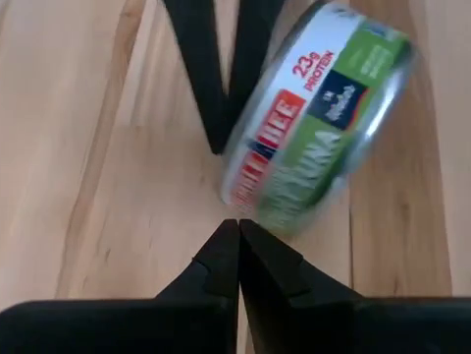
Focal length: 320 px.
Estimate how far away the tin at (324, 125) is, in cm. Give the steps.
True size ~ 3.5 cm
Edges: (257, 86), (367, 150)
Size in the image = sqrt((367 - 257)**2 + (150 - 86)**2) = 127 px
Depth = focal length * true size / size in the image = 320 * 3.5 / 127 = 8.8 cm
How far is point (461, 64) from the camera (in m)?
0.17
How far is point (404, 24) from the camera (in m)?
0.19
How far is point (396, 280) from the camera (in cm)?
14.3
